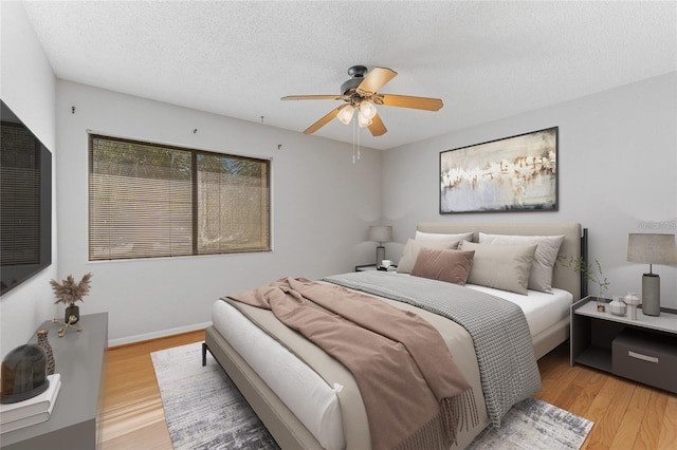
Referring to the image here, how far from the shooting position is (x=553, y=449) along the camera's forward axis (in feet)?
5.37

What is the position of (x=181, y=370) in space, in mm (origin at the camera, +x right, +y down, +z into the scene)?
(-1319, 1221, 2535)

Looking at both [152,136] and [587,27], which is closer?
[587,27]

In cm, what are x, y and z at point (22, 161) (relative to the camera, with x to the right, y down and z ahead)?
(-163, -33, 156)

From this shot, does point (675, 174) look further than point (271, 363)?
Yes

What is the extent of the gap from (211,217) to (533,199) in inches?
147

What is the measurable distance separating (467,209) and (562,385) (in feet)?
7.14

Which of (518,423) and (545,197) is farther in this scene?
(545,197)

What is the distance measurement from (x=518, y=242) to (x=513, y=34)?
189 centimetres

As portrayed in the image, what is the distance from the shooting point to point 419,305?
2109 millimetres

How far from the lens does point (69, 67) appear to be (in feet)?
8.25

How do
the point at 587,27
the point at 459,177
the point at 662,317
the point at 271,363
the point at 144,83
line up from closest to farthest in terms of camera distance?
the point at 271,363
the point at 587,27
the point at 662,317
the point at 144,83
the point at 459,177

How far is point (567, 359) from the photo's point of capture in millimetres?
2713

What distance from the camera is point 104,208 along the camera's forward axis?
3016 mm

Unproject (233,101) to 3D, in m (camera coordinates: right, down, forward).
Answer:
(-1.11, -1.30, 3.19)

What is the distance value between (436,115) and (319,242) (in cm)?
230

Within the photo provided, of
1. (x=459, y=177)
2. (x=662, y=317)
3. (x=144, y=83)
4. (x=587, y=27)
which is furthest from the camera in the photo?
(x=459, y=177)

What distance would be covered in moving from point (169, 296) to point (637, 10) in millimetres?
4430

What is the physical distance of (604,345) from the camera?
2842 millimetres

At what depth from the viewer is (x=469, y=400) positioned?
5.06 ft

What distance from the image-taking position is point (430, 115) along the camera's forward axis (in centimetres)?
355

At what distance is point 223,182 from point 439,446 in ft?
11.2

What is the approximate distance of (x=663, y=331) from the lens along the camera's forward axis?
84.7 inches
